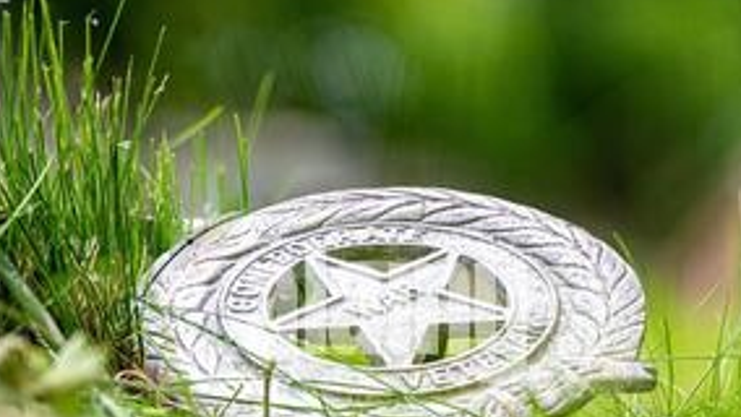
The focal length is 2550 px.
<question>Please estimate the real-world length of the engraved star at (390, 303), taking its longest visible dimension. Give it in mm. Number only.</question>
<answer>71</answer>
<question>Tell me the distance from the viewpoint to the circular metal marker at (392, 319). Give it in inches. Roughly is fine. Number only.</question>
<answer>30</answer>
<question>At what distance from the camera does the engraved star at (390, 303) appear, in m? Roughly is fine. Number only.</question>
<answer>0.77</answer>
